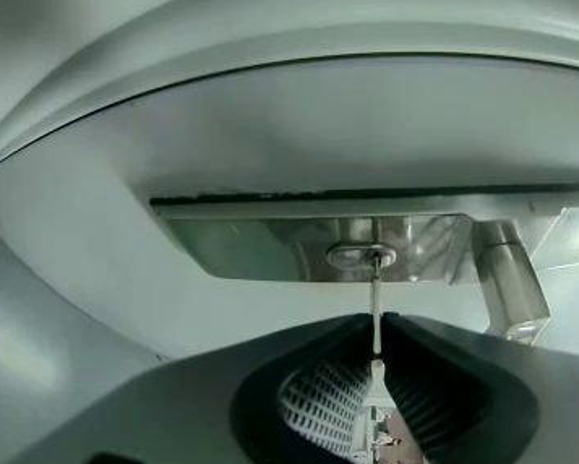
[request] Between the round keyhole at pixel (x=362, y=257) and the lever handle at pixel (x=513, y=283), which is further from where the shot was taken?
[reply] round keyhole
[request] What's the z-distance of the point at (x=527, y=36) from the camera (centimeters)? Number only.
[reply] 3.6
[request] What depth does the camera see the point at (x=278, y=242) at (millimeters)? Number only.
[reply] 136
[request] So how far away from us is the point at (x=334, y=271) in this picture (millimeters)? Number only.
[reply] 147
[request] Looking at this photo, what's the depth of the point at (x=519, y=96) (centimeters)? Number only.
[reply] 5.3
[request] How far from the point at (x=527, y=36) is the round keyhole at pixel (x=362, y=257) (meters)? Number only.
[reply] 0.126
